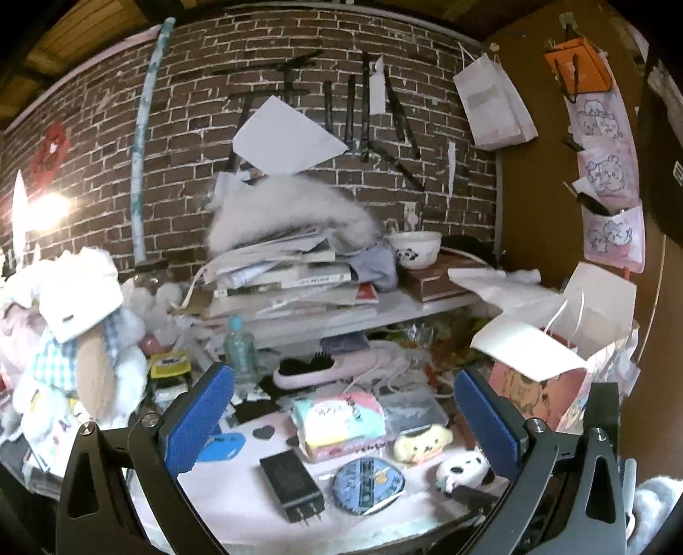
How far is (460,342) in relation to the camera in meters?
0.47

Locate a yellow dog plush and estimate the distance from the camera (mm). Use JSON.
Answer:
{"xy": [421, 442], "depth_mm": 245}

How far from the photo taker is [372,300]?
1.464ft

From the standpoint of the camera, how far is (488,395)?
0.08 metres

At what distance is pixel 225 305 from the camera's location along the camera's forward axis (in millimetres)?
441

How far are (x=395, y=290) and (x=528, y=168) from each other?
1.963 ft

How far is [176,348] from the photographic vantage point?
0.40 m

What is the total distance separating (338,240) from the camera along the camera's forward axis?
580 mm

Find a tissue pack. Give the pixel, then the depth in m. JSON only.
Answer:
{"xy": [340, 421], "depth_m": 0.250}

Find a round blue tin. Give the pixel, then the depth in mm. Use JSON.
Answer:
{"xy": [369, 485], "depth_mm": 202}

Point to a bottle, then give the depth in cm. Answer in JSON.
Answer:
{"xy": [239, 350], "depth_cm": 37.6}

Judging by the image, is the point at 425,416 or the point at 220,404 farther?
the point at 425,416

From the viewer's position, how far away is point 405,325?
50.5 cm

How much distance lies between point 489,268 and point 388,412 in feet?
1.11

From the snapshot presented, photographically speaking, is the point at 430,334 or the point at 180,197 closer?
the point at 430,334

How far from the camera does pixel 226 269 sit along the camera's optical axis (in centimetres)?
42.1

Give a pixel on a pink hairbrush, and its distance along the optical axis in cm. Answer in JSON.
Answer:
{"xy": [316, 369], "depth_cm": 38.1}

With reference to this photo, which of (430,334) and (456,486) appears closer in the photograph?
(456,486)

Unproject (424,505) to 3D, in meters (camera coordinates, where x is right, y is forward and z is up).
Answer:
(0.082, 0.186, -0.211)

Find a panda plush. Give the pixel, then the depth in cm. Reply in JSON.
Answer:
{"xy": [465, 470], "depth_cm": 19.3}

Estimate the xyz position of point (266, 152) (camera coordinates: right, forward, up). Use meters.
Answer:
(-0.205, 0.628, 0.382)

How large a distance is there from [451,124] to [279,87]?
565mm

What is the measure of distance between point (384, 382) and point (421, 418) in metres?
0.10
